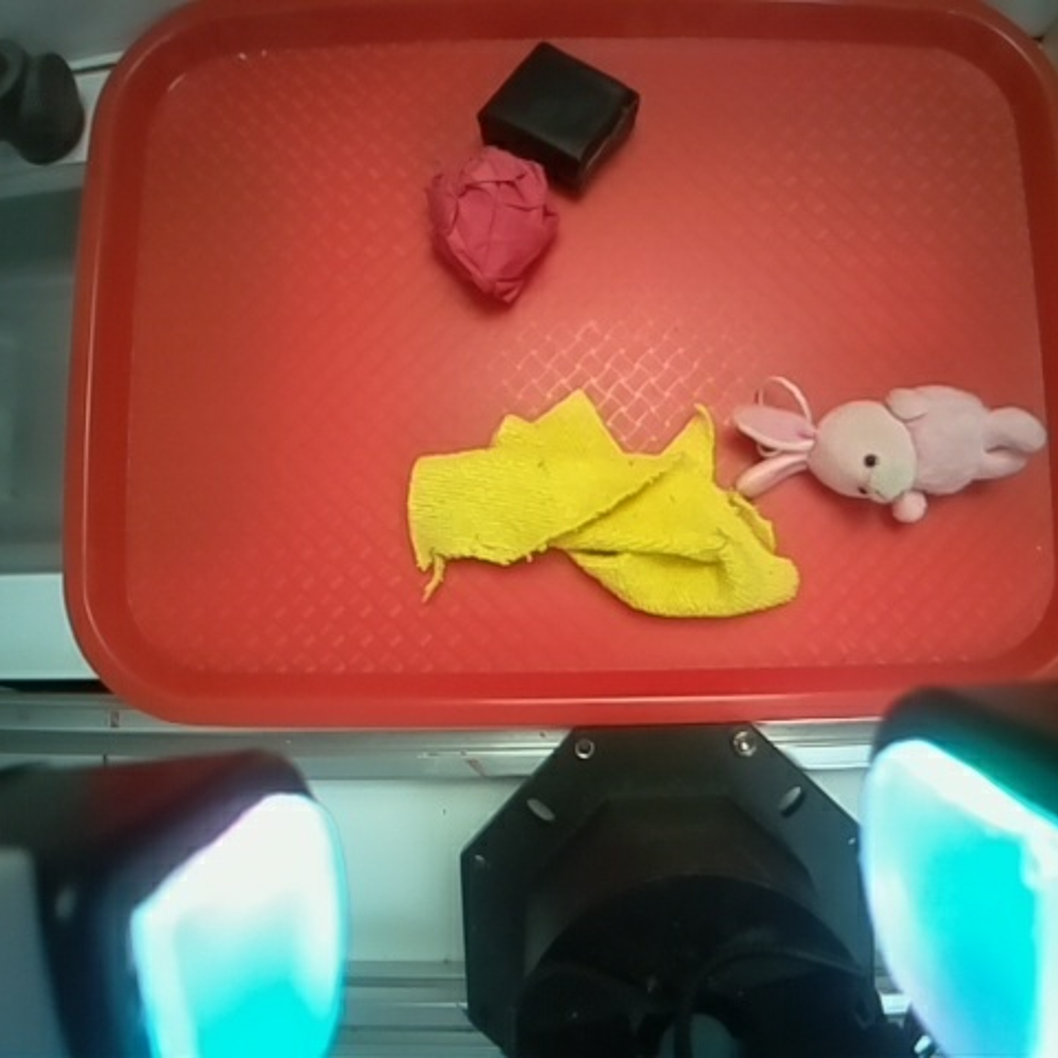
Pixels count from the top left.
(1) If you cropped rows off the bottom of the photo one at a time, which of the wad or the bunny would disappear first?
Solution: the bunny
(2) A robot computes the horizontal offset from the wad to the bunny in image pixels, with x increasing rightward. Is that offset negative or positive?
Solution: positive
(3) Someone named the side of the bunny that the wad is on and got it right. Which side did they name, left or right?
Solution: left
